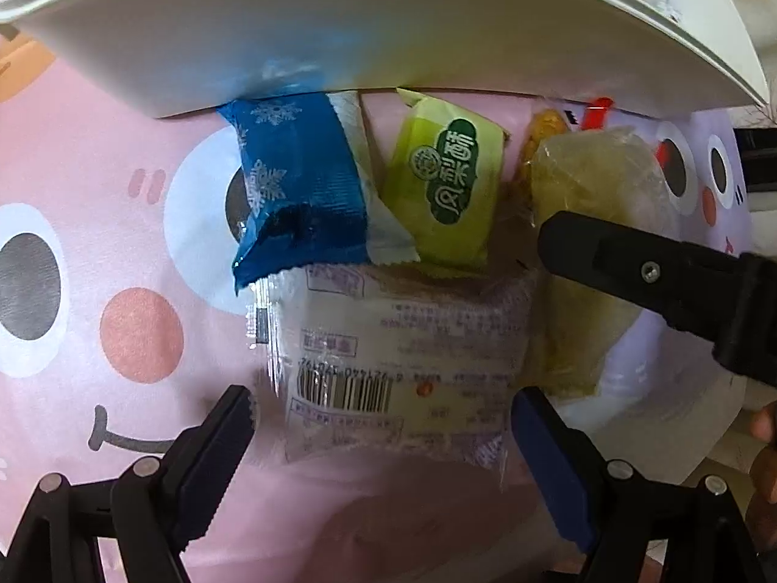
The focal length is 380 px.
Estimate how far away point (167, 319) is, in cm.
11.5
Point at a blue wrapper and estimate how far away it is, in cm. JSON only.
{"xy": [315, 204], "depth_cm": 8.9}
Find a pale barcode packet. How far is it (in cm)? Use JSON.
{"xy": [383, 358], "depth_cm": 10.0}
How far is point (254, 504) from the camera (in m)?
0.127
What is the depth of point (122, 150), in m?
0.104
